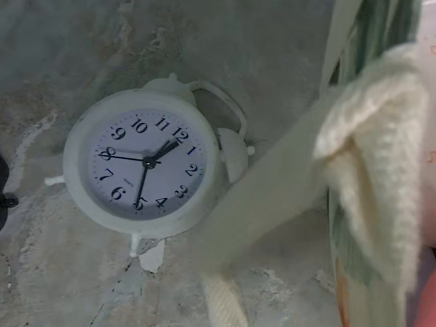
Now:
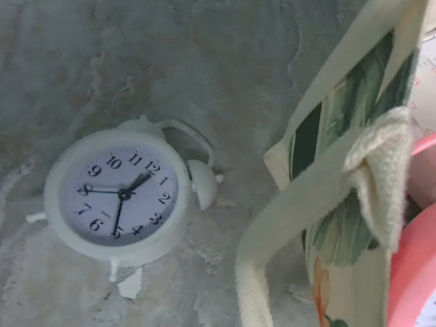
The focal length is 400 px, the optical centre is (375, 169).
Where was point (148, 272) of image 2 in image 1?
[171, 245]
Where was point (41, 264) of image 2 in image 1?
[61, 227]
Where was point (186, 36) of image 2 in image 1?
out of view
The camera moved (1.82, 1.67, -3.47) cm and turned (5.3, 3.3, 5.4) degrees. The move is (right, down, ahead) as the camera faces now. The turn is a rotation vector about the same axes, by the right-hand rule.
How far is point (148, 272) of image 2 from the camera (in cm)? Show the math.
Match in image 1: (171, 245)
Lens distortion: small, but non-square pixels can throw off triangulation
Depth ≈ 29.8 cm
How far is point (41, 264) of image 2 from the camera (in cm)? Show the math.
Match in image 1: (61, 227)
Lens distortion: small, but non-square pixels can throw off triangulation
Depth ≈ 27.9 cm
